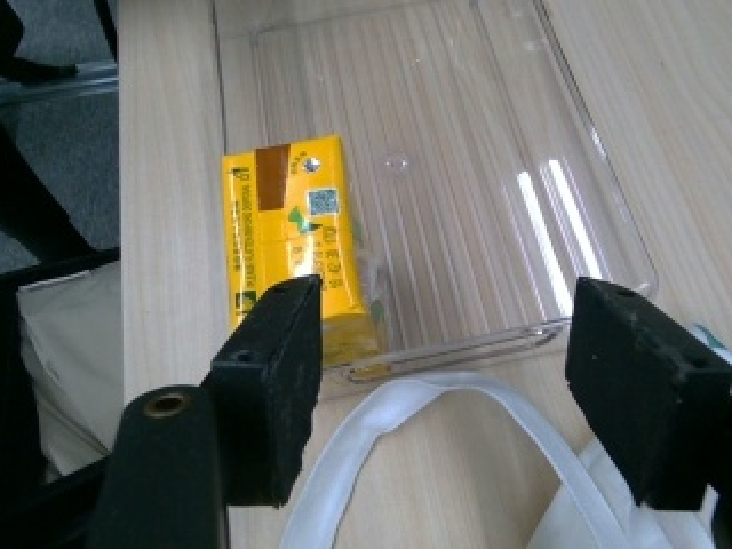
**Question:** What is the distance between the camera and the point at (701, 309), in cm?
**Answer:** 24cm

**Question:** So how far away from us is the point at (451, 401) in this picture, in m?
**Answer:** 0.24m

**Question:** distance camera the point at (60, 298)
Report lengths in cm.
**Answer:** 39cm

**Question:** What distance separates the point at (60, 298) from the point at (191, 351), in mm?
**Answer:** 187mm

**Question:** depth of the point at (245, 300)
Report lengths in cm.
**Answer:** 15cm

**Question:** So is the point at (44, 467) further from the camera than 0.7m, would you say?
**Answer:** no

